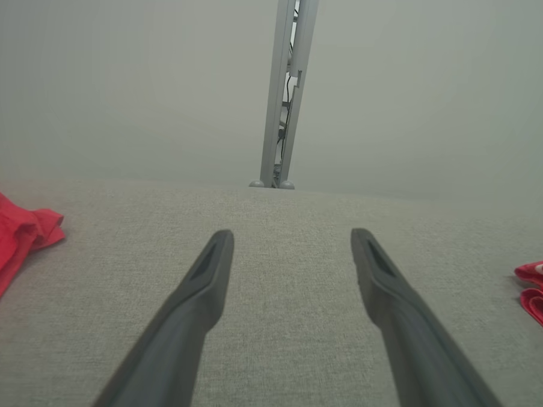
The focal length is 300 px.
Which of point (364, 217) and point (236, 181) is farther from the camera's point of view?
point (236, 181)

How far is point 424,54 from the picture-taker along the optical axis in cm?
61.5

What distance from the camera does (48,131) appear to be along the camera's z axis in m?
0.646

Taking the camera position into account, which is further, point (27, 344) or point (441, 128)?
point (441, 128)

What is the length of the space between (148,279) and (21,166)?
646 mm

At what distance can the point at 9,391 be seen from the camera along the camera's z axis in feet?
0.545

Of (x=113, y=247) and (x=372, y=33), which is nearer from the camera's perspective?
(x=113, y=247)

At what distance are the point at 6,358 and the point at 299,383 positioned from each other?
17.3 centimetres

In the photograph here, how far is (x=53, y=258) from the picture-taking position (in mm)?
254

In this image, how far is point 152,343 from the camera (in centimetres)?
6.5

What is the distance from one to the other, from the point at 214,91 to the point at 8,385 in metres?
0.565

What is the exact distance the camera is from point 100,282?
23.6 cm

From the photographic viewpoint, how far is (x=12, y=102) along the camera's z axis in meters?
0.611

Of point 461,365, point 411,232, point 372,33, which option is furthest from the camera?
point 372,33

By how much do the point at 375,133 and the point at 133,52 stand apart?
0.542 metres

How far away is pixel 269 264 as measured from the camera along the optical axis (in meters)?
0.272

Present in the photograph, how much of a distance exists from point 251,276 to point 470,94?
712 millimetres

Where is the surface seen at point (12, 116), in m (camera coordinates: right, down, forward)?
(-0.527, -0.178, 0.625)

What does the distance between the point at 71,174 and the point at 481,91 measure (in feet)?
3.180

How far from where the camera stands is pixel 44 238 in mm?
256

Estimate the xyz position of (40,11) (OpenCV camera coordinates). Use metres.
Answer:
(-0.412, -0.343, 0.532)

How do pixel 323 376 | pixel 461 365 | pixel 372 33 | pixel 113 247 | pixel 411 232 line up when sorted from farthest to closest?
pixel 372 33, pixel 411 232, pixel 113 247, pixel 323 376, pixel 461 365

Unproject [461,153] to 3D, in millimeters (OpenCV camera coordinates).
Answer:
(495, -130, 737)
